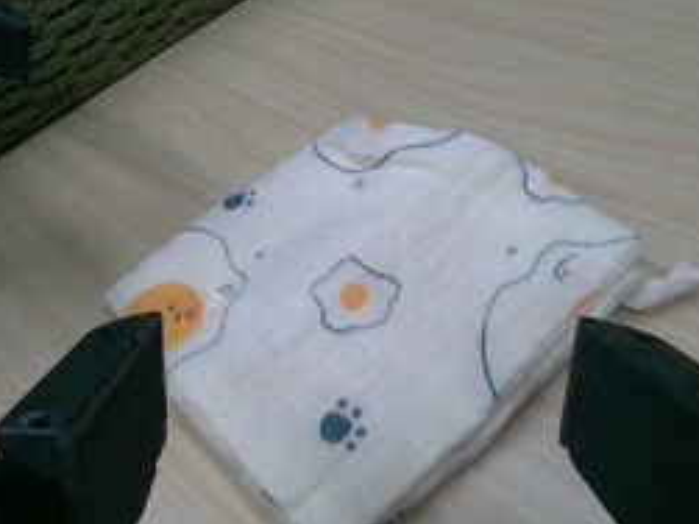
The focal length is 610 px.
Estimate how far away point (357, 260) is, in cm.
21.9
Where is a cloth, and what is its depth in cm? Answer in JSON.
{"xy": [377, 285], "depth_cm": 21.5}
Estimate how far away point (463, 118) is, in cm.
28.8
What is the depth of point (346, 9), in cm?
37.4
